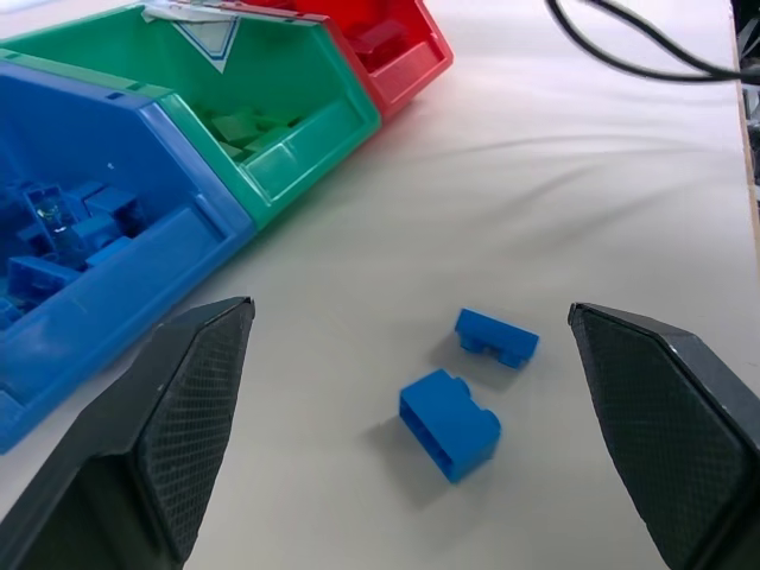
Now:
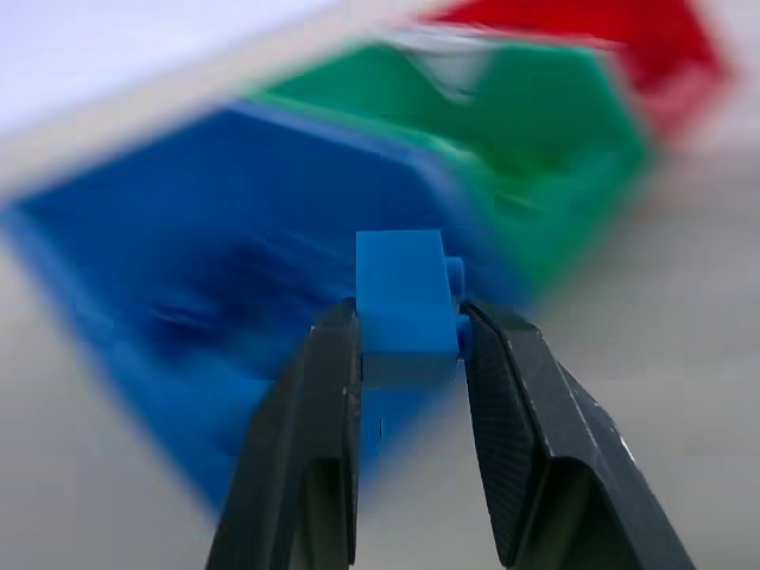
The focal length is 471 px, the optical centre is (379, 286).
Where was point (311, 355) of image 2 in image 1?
on the gripper
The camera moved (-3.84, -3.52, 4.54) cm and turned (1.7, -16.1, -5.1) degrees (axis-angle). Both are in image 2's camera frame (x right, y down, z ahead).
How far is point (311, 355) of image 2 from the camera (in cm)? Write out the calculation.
In image 1: it moves with the camera, so can't triangulate
Estimated depth: about 7.1 cm
